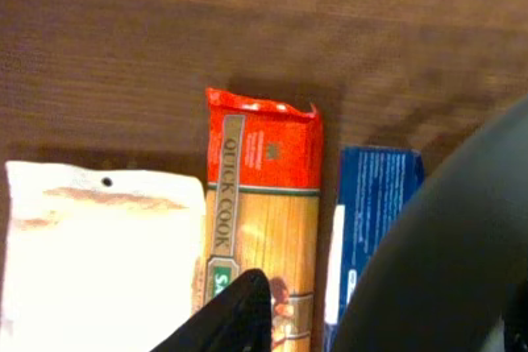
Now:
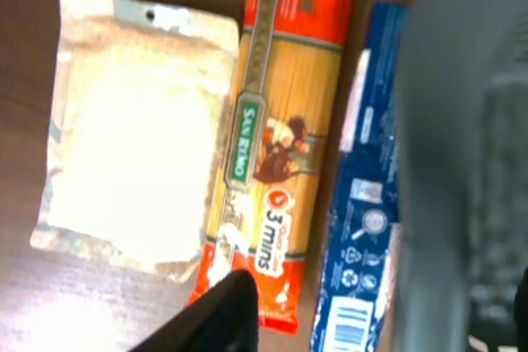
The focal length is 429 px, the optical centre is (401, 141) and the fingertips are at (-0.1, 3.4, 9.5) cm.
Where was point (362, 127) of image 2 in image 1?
[347, 293]
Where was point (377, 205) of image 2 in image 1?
out of view
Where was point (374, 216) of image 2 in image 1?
out of view
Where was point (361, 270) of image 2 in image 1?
out of view
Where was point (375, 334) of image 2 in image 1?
out of view
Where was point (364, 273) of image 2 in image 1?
out of view
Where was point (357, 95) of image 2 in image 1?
[336, 257]
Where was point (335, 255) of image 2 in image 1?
out of view
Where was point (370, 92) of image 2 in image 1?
[351, 253]
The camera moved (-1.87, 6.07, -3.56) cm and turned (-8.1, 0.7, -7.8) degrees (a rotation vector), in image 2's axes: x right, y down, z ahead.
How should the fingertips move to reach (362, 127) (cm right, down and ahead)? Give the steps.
In image 1: (347, 293)
Lens distortion: small
Corrected for the turn = (347, 293) rotated by (8.1, -0.7, 7.8) degrees = (328, 219)
Shift in y = 219 - 127 = 92 px
Pixels from centre = 219 - 141 = 78 px
Depth = (focal length * move down - pixels from centre * move ahead) / shift = (429 * 6.07 - 78 * (-3.56)) / 92 = (2604.03 - (-277.68)) / 92 = 2881.71 / 92 = 31.3 cm
Right of the camera = (x - centre x) * depth / focal length = (362 - 401) * 31.3 / 429 = -2.8 cm
Down from the camera = (y - centre y) * depth / focal length = (127 - 141) * 31.3 / 429 = -1.0 cm
Offset = (right, down, depth) - fingertips = (-2.8, -1.0, 31.3) - (-0.1, 3.4, 9.5) = (-2.7, -4.4, 21.8) cm
Between the fingers? no
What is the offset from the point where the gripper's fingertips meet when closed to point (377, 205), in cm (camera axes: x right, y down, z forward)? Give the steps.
In image 1: out of view, so can't triangulate
Depth by eye ~ 31.3 cm
Right of the camera = (x - centre x) * depth / focal length = (377 - 401) * 31.3 / 429 = -1.8 cm
Down from the camera = (y - centre y) * depth / focal length = (205 - 141) * 31.3 / 429 = 4.7 cm
Offset = (right, down, depth) - fingertips = (-1.8, 4.7, 31.3) - (-0.1, 3.4, 9.5) = (-1.7, 1.3, 21.8) cm
Between the fingers? no
